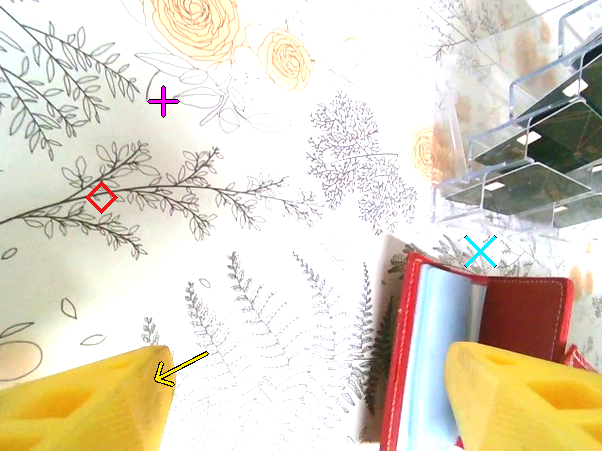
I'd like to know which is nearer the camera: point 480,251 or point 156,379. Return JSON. {"answer": "point 156,379"}
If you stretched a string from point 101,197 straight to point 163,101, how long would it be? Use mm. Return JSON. {"answer_mm": 39}
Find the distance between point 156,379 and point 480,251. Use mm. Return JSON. {"answer_mm": 230}
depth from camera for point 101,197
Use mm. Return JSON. {"answer_mm": 115}
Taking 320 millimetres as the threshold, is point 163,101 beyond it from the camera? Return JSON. {"answer": false}
